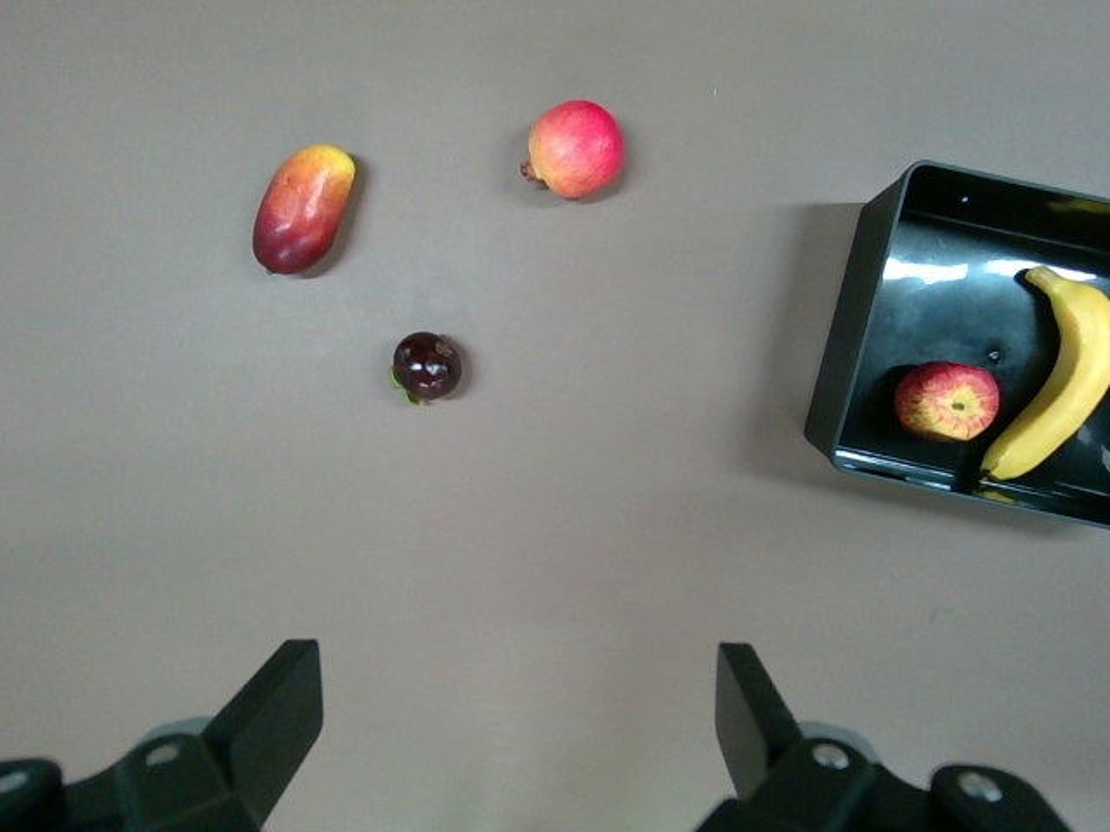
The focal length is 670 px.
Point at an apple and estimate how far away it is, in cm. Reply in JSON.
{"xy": [947, 401], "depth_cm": 55.2}
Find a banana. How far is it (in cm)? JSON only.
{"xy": [1060, 382], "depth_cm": 58.4}
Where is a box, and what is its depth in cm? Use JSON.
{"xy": [852, 345], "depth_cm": 53.7}
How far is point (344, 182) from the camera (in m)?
0.580
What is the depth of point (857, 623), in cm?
64.6
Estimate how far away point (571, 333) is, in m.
0.622
